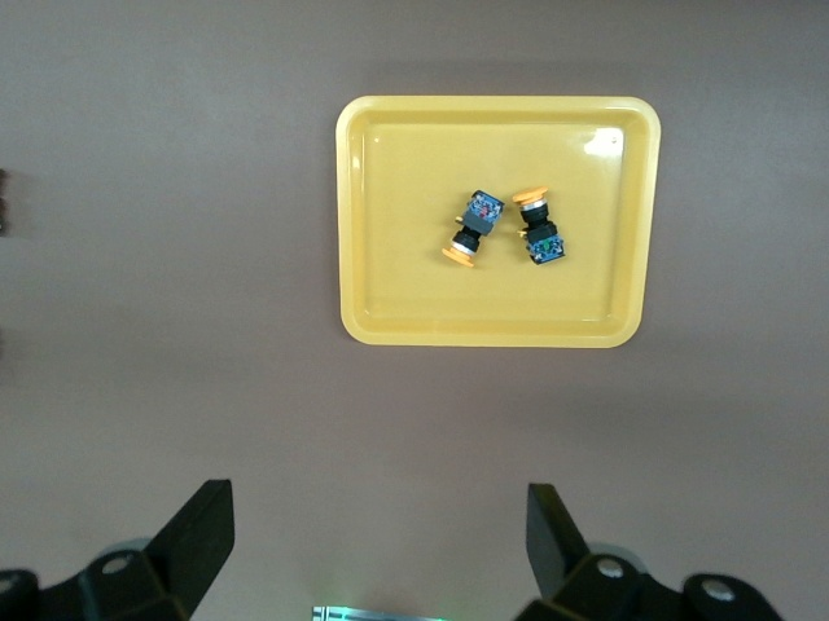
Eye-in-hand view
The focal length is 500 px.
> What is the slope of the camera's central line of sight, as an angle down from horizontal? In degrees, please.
77 deg
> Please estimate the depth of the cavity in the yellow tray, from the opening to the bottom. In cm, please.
2.5 centimeters
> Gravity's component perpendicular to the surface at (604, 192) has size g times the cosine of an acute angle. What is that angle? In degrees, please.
1 deg
